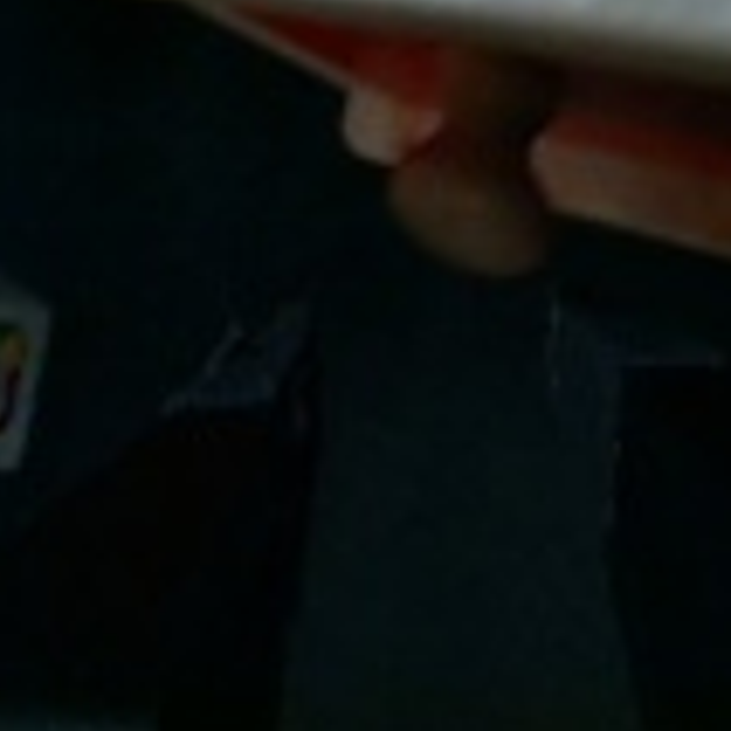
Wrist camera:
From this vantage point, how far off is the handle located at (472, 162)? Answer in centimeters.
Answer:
Looks like 14.6 cm.
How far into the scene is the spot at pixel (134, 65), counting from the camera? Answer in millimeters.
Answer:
It's 324 mm away.
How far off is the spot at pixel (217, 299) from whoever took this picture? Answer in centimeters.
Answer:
Roughly 28.4 cm.
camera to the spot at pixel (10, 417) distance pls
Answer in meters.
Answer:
0.336 m, roughly.
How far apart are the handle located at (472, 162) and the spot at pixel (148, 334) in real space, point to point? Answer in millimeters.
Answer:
Roughly 173 mm in a straight line.
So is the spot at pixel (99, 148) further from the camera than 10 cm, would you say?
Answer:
yes
